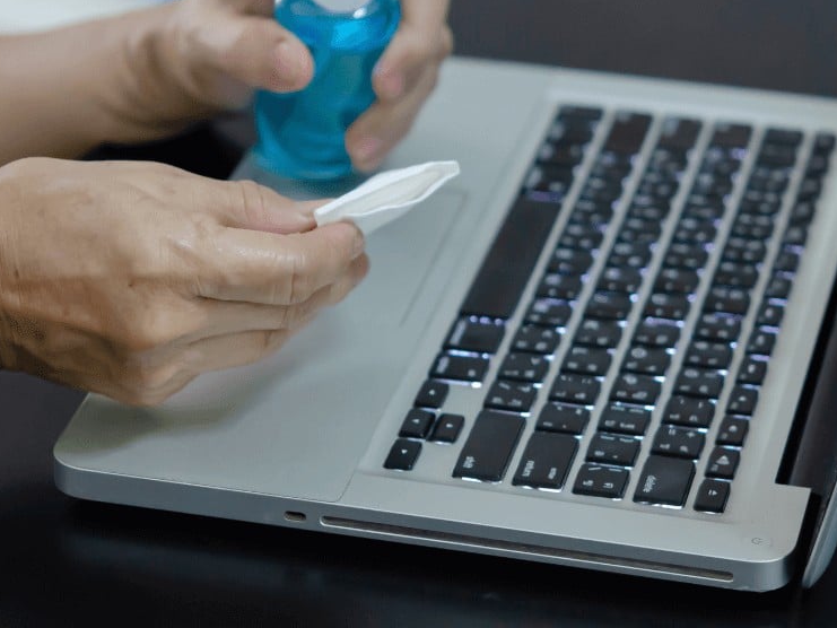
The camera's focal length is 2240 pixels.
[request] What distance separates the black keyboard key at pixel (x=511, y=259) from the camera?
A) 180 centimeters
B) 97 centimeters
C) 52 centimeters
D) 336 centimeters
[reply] B) 97 centimeters
